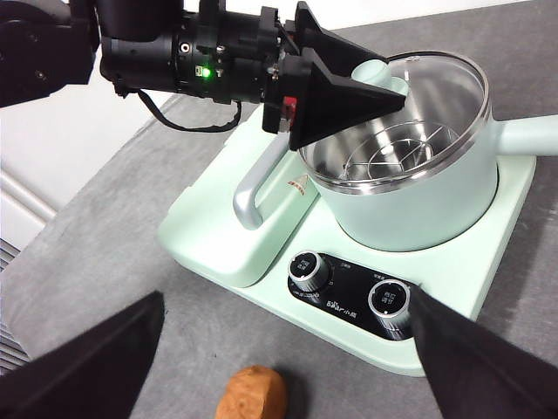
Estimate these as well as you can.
Question: Where along the depth axis is the steamer near <411, 209>, counting from the camera? I need it in millimeters. Leave out the unit.
Answer: 297

Question: Tell me if the spot at <518, 16> is beyond 800 millimeters from the camera. Answer yes or no.
Answer: No

Question: the spot at <17, 379> further than 58 millimeters from cam
Answer yes or no.
Answer: Yes

Question: From this vantage point, how far off is the spot at <385, 283>? I need it in millimeters. Leave out the unit.
Answer: 308

Question: How much more distant than the spot at <255, 165> is the spot at <60, 253>? I need it in millimeters. Leave out the unit.
Answer: 331

Question: Could you estimate how far the spot at <493, 196> is from the camera? I need it in millimeters. Leave out the unit.
Answer: 332

Question: Please estimate how far the spot at <518, 16> lies from the steamer near <411, 209>. I need it in millimeters. Leave out the unit.
Answer: 447

